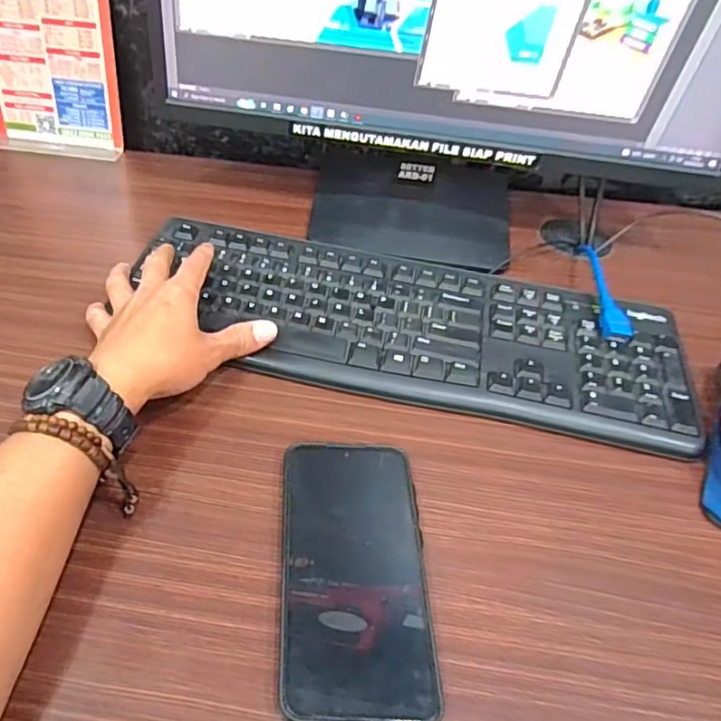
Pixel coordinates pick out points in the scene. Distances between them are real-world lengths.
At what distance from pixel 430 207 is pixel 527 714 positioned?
1.434 ft

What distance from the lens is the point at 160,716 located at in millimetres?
271

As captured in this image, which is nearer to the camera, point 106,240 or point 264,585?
point 264,585

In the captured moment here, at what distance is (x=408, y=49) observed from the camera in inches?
19.49

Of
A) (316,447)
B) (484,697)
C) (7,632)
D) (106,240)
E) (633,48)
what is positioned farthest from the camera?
(106,240)

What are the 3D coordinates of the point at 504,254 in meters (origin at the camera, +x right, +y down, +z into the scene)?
(0.126, -0.098, 0.579)

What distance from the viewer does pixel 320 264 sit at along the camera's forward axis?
19.87 inches

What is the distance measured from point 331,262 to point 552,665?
0.331m

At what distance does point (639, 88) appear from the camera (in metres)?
0.510

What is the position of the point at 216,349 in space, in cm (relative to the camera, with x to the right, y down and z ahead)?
(-10.2, -0.7, 39.5)

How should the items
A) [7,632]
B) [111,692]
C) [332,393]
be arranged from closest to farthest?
[7,632] < [111,692] < [332,393]

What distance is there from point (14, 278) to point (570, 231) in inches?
20.84

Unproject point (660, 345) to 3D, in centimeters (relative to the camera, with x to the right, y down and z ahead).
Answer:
(22.2, -1.0, 49.2)

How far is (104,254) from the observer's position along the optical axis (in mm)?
523

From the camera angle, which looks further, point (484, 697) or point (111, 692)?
point (484, 697)

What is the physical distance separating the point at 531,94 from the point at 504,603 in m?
0.396

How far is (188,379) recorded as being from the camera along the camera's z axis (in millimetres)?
372

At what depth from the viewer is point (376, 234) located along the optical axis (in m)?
0.564

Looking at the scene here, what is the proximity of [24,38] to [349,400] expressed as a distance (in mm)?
518

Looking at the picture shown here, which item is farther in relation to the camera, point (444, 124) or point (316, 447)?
point (444, 124)

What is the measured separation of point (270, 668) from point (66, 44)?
24.31 inches

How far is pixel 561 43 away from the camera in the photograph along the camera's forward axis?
0.488m

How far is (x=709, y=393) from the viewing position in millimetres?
486
